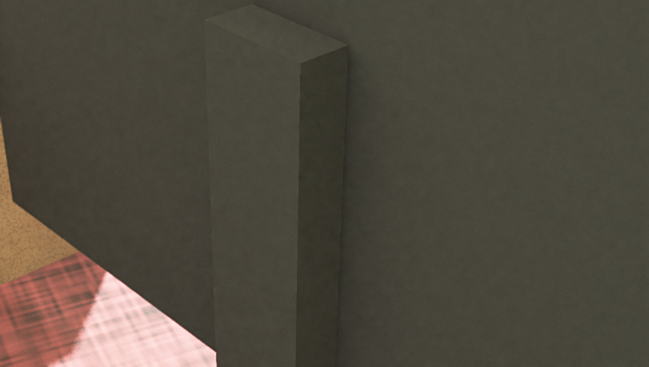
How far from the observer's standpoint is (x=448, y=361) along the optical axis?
1.406 ft

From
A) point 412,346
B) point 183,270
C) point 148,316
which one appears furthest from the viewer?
point 148,316

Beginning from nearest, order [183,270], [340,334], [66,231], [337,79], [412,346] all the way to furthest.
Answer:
[337,79] → [412,346] → [340,334] → [183,270] → [66,231]

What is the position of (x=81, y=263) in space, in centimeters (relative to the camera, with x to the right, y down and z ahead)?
(-17.2, 5.7, 75.7)

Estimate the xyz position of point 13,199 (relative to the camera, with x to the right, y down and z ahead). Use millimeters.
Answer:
(-199, 10, 683)

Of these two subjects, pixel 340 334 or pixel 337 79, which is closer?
pixel 337 79

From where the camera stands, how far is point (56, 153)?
61.6 centimetres

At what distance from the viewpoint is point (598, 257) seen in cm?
35.4

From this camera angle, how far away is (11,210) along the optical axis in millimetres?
714

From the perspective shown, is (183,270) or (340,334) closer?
(340,334)

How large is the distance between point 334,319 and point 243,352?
0.049 metres

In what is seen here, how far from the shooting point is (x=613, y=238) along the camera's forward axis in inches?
13.65

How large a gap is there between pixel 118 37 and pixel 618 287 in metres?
0.282

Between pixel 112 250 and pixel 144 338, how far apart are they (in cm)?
10.1

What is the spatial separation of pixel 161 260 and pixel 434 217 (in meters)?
0.212

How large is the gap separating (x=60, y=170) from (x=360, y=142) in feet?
0.853

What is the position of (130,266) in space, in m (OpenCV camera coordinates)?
(-0.109, 0.047, 0.599)

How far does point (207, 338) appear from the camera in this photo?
22.22 inches

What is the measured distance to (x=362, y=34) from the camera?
1.305 feet

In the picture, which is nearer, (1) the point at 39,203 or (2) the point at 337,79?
(2) the point at 337,79

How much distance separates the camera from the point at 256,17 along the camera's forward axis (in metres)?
0.424

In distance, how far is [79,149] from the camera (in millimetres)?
593

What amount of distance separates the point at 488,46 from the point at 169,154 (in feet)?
0.713
